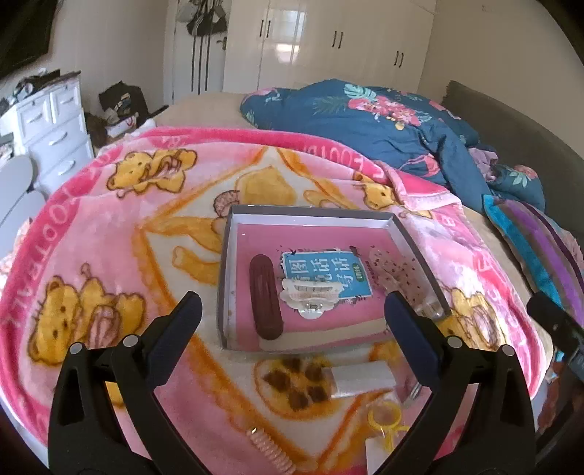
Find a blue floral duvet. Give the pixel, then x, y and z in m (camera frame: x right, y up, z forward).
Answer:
[383, 121], at (0.251, 0.308, 0.529)

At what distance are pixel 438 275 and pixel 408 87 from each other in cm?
291.3

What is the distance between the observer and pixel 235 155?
51.7 centimetres

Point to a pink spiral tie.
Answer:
(270, 449)

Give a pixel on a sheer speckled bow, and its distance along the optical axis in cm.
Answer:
[394, 270], 30.0 cm

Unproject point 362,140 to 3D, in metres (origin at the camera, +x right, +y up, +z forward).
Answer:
(0.184, 0.242, 0.536)

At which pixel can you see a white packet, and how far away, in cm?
(361,376), 19.6 cm

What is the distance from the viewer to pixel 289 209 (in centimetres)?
36.7

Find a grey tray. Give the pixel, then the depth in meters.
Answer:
(226,256), 0.286 meters

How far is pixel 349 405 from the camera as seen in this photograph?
7.19 inches

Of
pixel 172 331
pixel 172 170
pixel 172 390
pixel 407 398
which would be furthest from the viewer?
pixel 172 170

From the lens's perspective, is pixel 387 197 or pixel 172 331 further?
pixel 387 197

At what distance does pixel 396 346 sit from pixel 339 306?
0.318 feet

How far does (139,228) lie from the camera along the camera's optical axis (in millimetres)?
310

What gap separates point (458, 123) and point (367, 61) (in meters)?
1.712

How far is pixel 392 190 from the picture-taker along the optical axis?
50.7 cm

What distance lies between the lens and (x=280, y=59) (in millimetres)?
1930

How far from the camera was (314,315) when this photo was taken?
26.0 cm

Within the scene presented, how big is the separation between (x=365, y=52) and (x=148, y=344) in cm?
291.7

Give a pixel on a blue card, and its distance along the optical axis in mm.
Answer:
(324, 274), 313 mm

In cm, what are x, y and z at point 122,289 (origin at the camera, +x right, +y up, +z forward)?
(-23.0, -7.6, 23.5)

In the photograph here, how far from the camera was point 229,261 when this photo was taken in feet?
0.985

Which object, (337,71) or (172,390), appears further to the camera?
(337,71)
